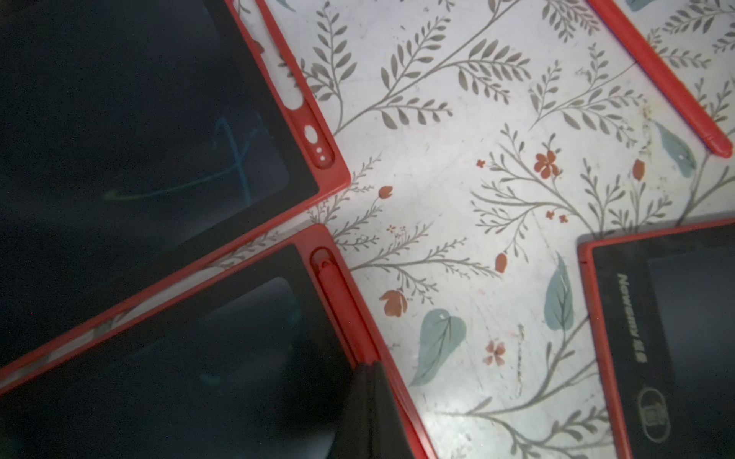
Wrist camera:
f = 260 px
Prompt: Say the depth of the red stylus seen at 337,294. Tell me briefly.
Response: Maybe 0.107 meters.

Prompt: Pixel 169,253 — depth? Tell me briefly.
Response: Somewhere near 0.107 meters.

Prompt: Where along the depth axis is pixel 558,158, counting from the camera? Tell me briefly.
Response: 0.124 meters from the camera.

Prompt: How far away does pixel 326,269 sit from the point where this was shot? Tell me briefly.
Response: I'd say 0.108 meters.

